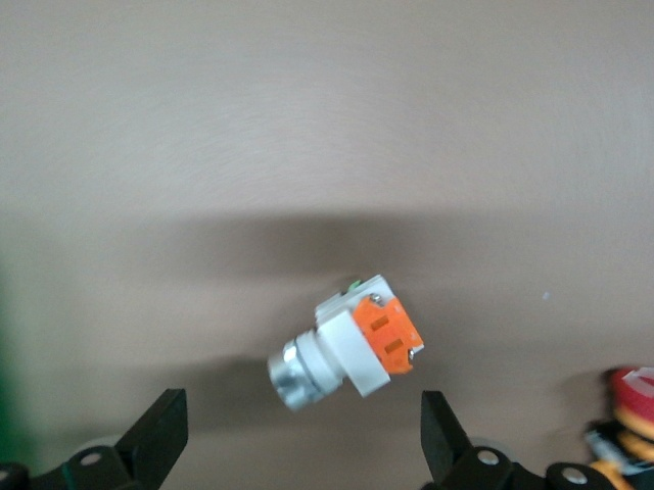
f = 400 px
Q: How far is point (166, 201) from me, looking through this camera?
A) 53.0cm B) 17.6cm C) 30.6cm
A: B
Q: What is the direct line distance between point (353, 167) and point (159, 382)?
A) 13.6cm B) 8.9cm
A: A
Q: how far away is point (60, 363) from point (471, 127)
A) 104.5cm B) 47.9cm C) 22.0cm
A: C
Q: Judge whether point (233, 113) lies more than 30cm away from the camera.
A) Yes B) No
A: B
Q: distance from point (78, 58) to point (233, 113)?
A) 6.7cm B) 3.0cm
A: A
